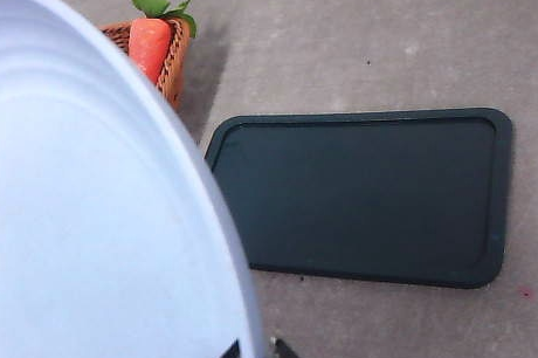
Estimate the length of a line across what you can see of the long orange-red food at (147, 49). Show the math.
Actual size ≈ 3.8 cm
Endpoints: (129, 48), (166, 52)
Size in the image = √((166 − 129)² + (52 − 48)²) = 37 px
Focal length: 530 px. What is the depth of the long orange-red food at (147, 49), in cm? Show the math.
Depth = focal length × actual size / size in the image = 530 × 3.8 / 37 = 54.4 cm
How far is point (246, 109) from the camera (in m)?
0.55
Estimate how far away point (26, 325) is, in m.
0.19
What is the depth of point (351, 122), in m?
0.48
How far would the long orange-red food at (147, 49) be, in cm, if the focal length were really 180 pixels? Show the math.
Depth = focal length × actual size / size in the image = 180 × 3.8 / 37 = 18.5 cm
